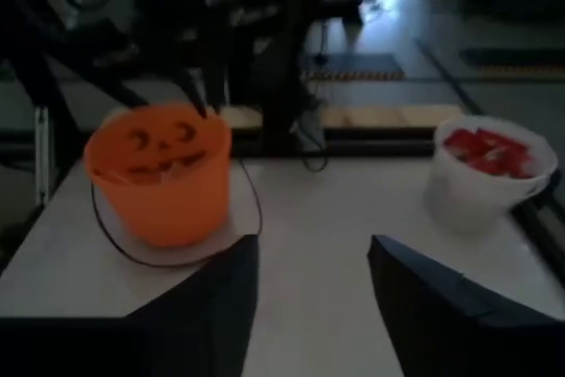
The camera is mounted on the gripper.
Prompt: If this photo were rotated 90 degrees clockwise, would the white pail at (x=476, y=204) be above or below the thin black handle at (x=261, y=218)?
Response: Below

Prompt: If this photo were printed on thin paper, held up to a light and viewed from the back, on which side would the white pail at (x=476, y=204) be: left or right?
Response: Left

